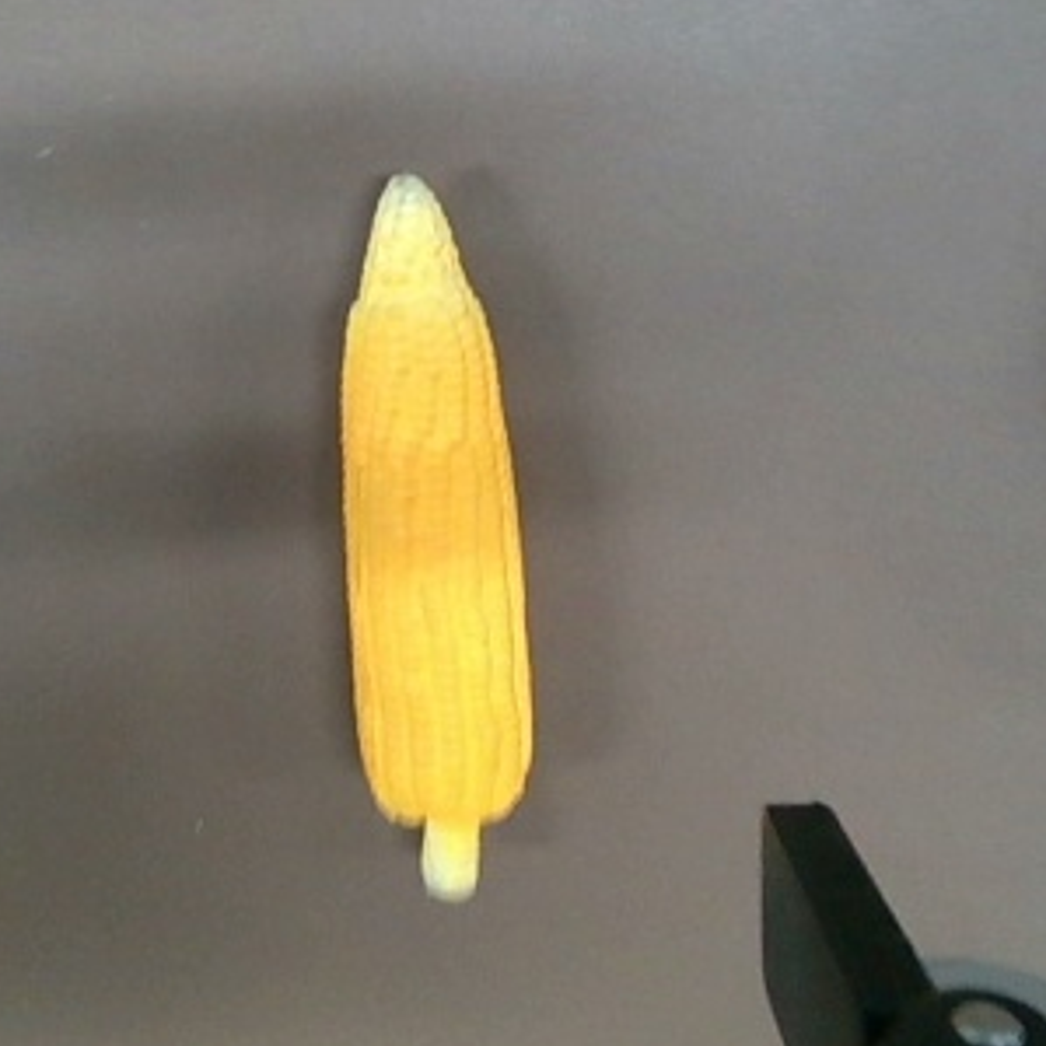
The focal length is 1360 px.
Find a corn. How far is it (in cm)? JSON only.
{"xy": [439, 536], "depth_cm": 35.2}
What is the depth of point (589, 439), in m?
0.39
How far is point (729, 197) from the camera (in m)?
0.37
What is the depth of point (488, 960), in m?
0.43
